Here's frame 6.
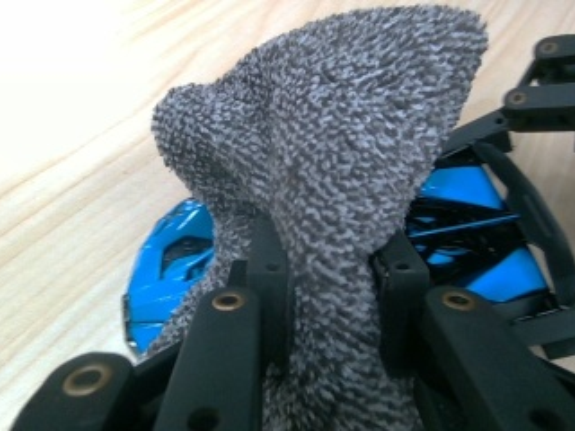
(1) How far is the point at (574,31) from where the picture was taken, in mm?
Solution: About 260 mm
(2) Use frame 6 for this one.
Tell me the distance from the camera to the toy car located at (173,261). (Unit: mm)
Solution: About 129 mm
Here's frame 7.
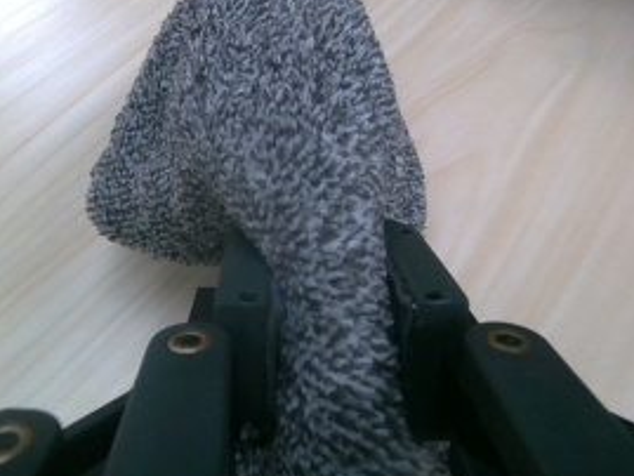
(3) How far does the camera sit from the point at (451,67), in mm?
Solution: About 221 mm
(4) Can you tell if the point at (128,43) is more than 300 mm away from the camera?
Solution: No
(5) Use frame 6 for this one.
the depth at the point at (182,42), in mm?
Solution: About 204 mm
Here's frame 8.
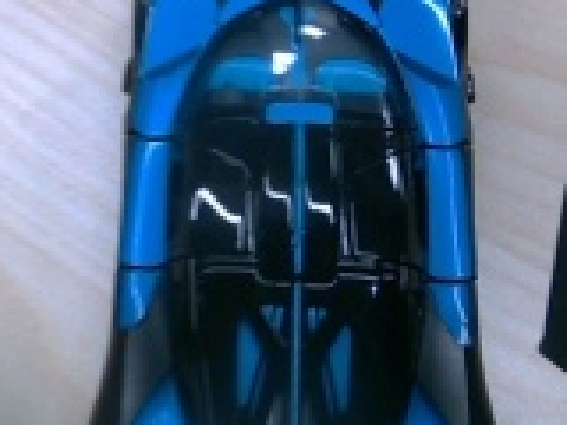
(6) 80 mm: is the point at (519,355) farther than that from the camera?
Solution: Yes
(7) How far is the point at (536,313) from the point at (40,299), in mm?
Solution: About 99 mm
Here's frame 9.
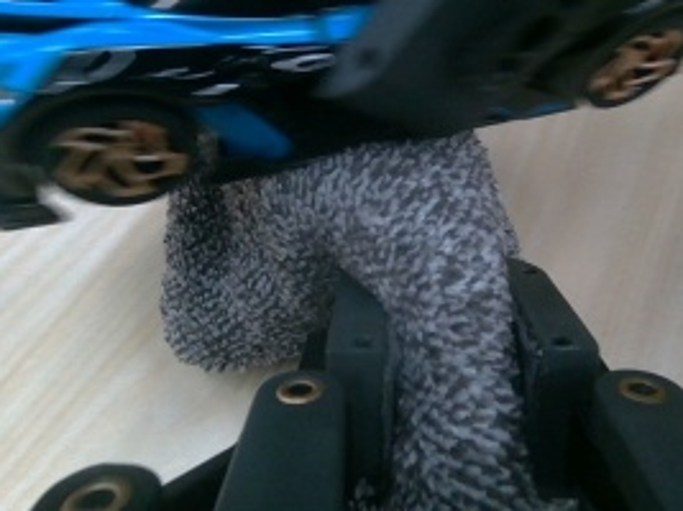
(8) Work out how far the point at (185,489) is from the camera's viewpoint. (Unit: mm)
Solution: About 65 mm
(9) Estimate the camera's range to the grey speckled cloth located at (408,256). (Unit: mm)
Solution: About 79 mm
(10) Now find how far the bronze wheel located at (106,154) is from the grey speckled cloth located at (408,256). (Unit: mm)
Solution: About 43 mm
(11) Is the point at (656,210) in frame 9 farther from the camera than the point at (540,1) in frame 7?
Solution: No
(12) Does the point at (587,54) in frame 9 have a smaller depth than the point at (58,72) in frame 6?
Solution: Yes
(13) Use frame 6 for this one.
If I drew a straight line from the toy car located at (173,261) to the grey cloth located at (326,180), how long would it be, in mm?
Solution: About 71 mm
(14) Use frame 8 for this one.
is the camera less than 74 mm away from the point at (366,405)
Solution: No
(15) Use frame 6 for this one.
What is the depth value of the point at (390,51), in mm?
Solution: About 84 mm
